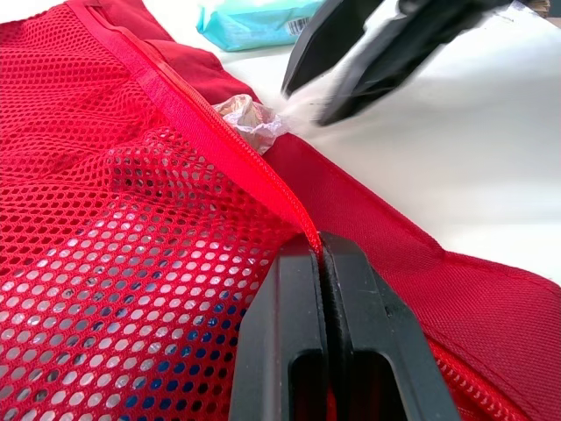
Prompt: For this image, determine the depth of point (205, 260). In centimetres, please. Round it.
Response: 10 cm.

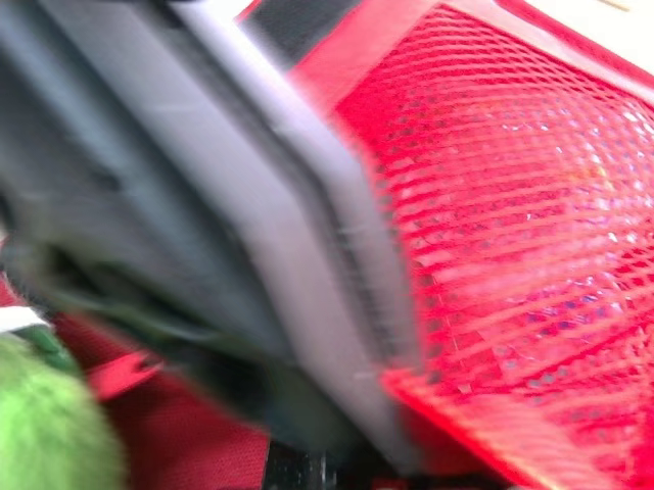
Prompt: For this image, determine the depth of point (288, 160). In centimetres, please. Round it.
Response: 6 cm.

